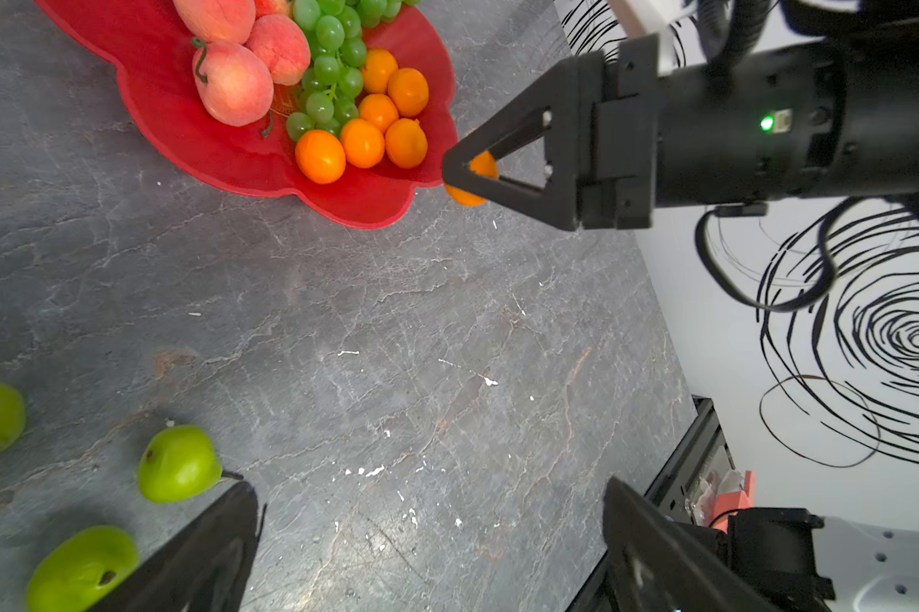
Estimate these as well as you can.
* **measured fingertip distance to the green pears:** 13 cm
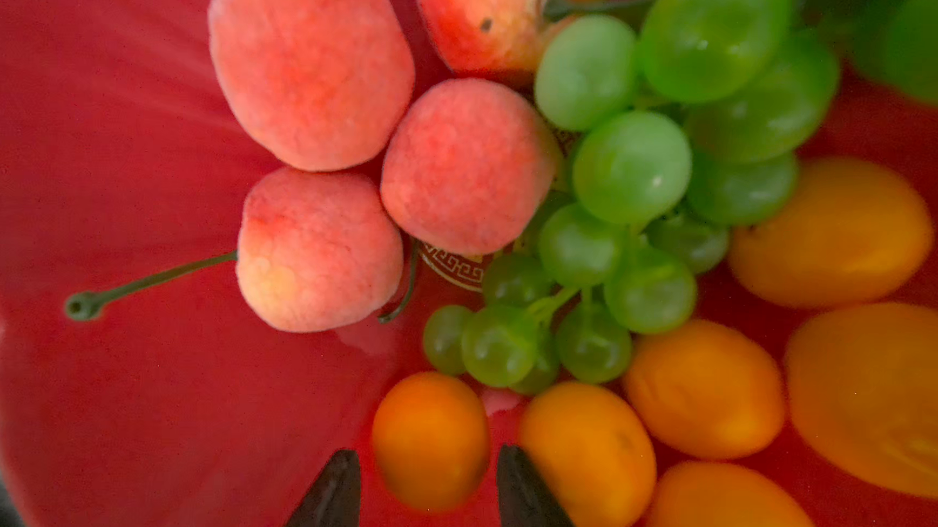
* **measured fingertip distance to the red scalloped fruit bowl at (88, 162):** 11 cm
